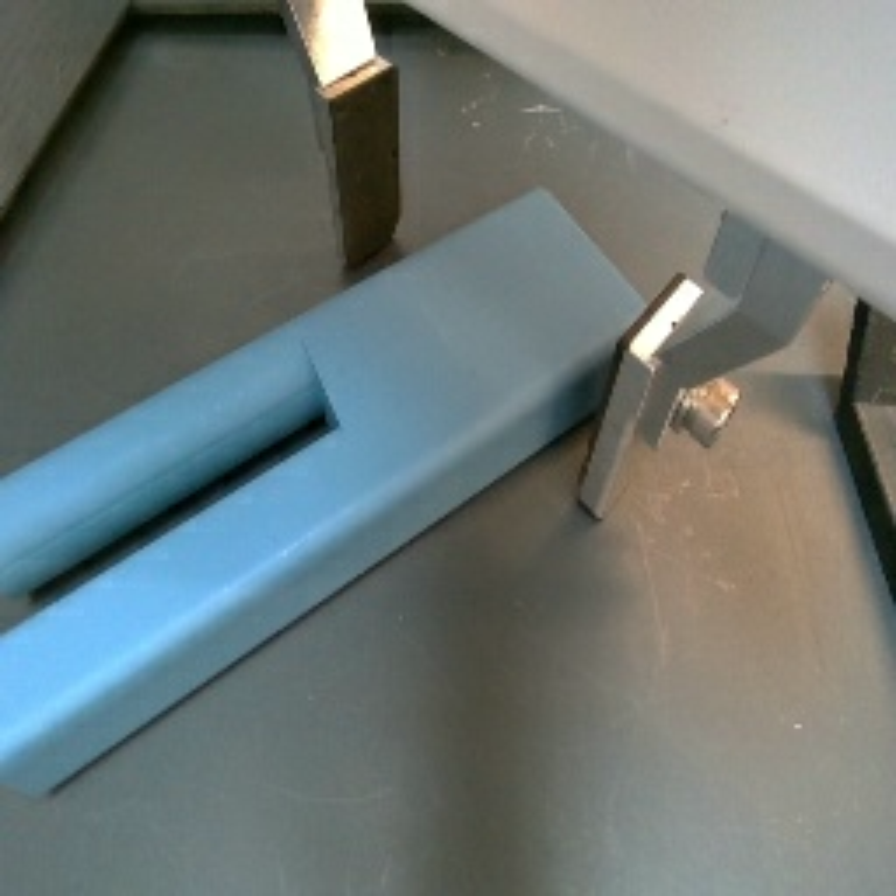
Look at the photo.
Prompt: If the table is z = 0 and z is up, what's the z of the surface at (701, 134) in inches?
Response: approximately 3.1 inches

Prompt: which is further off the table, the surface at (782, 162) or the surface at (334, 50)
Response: the surface at (782, 162)

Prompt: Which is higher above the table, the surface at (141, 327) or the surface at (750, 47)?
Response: the surface at (750, 47)

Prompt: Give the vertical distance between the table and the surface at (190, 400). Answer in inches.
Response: approximately 0.7 inches

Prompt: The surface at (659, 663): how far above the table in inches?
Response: approximately 0.0 inches

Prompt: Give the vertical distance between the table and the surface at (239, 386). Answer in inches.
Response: approximately 0.7 inches

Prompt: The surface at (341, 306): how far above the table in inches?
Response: approximately 0.8 inches

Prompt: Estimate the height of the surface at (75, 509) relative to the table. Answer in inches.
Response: approximately 0.6 inches

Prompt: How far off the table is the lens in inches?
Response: approximately 4.5 inches

